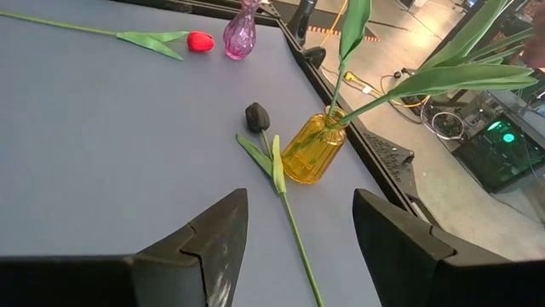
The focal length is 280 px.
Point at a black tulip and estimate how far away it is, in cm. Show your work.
Pixel: (258, 122)
Opposite edges: (254, 102), (260, 132)
Span in pixels = √((260 − 254)² + (132 − 102)²) = 31 px
Real span ≈ 4.6 cm
Distance from the camera = focal length × real span ÷ span in pixels = 280 × 4.6 ÷ 31 = 41.5 cm
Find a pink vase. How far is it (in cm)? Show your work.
Pixel: (239, 32)
Opposite edges: (226, 27), (254, 30)
Span in pixels = √((254 − 226)² + (30 − 27)²) = 28 px
Real span ≈ 5.2 cm
Distance from the camera = focal length × real span ÷ span in pixels = 280 × 5.2 ÷ 28 = 52.0 cm
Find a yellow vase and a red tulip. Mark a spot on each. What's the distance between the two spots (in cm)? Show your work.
Yellow vase: at (309, 153), depth ≈ 37.3 cm
Red tulip: at (199, 38), depth ≈ 48.0 cm
Difference across the image ≈ 27.0 cm
Depth difference = 48.0 − 37.3 = 10.7 cm
Total distance = √(difference across the image² + depth difference²) = √(27.0² + 10.7²) = 29.0 cm
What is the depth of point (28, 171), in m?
0.27
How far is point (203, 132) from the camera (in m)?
0.39
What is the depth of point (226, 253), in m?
0.08
